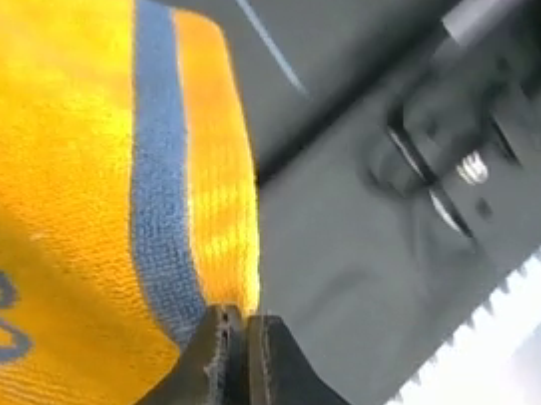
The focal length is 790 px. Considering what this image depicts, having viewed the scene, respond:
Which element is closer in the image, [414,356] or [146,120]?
[146,120]

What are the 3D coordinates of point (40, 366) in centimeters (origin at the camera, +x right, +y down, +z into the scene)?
(-4.7, 3.4, 15.9)

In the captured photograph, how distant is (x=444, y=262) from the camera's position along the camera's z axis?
32.2 centimetres

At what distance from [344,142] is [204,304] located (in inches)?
6.16

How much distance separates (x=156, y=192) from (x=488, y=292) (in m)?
0.21

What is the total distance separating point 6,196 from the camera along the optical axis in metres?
0.16

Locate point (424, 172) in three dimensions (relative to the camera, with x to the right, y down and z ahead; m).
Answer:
(0.060, -0.012, 0.309)

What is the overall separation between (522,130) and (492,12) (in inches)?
1.89

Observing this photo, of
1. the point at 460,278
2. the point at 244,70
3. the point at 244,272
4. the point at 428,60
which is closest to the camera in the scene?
the point at 244,272

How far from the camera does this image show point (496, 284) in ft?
1.10

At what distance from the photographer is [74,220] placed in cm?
15.9

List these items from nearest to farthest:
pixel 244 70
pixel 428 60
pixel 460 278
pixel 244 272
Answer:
pixel 244 272, pixel 244 70, pixel 428 60, pixel 460 278

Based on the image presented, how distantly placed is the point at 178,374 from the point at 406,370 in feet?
0.75

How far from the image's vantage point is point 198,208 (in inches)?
6.21

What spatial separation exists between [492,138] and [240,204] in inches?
7.18

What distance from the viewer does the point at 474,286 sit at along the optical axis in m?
0.33

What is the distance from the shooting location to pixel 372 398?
1.040 feet

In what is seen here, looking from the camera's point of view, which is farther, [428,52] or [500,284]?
[500,284]

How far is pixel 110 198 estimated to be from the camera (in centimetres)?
15.9

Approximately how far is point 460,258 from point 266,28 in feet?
0.41

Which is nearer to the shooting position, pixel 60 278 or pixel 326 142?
pixel 60 278

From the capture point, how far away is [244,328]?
134 millimetres

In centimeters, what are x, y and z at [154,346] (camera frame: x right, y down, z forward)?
(-2.3, 2.9, 15.4)
